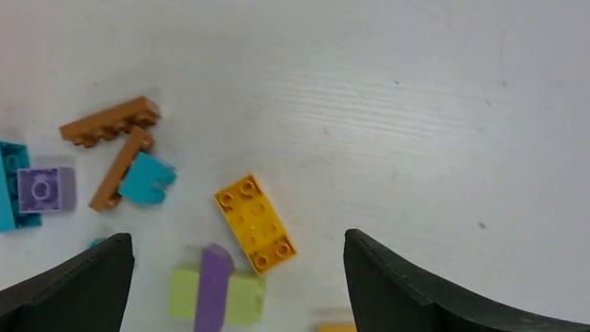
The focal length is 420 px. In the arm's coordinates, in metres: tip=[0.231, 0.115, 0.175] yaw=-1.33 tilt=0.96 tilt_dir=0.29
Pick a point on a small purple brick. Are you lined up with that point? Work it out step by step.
Small purple brick: pixel (46, 188)
Spot straight below the gripper: (262, 230)
Error right in the image ~ -0.154 m
Error up in the image ~ 0.032 m
Image right, in the arm's axes = (cos(yaw), sin(yaw)) = (cos(-1.33), sin(-1.33)) = (0.238, -0.971)
Image up, in the arm's axes = (-sin(yaw), cos(yaw)) = (0.971, 0.238)
Move = error right * image right + error up * image up = -0.154 * (0.238, -0.971) + 0.032 * (0.971, 0.238) = (-0.006, 0.157) m
Goal = tip + move = (0.231, 0.115) + (-0.006, 0.157) = (0.225, 0.272) m
Distance to move = sqrt((-0.006)**2 + 0.157**2) = 0.157 m
Lined up (within 0.02 m)? 0.157 >= 0.02, so no
